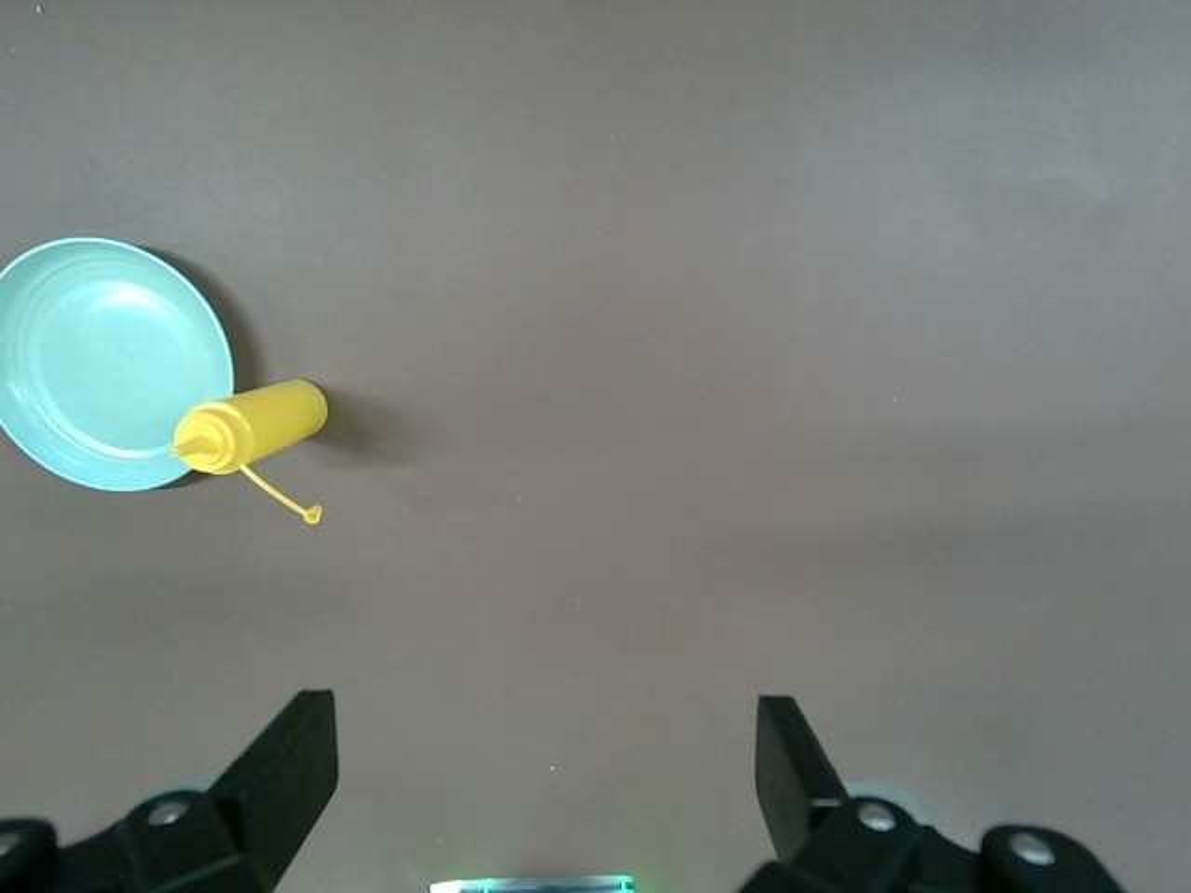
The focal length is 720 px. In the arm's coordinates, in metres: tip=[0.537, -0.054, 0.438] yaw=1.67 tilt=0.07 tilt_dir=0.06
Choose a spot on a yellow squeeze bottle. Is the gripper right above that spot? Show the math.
Yellow squeeze bottle: at (242, 428)
Spot straight below the gripper: (582, 424)
Offset right in the image ~ -0.212 m
Offset up in the image ~ 0.022 m
Image right, in the arm's axes = (cos(yaw), sin(yaw)) = (cos(1.67), sin(1.67)) = (-0.099, 0.995)
Image up, in the arm's axes = (-sin(yaw), cos(yaw)) = (-0.995, -0.099)
Move = offset right * image right + offset up * image up = -0.212 * (-0.099, 0.995) + 0.022 * (-0.995, -0.099) = (-0.001, -0.213) m
Goal = tip + move = (0.537, -0.054) + (-0.001, -0.213) = (0.536, -0.267) m
Distance to move = sqrt((-0.001)**2 + (-0.213)**2) = 0.213 m
Lined up (within 0.02 m)? 0.213 >= 0.02, so no
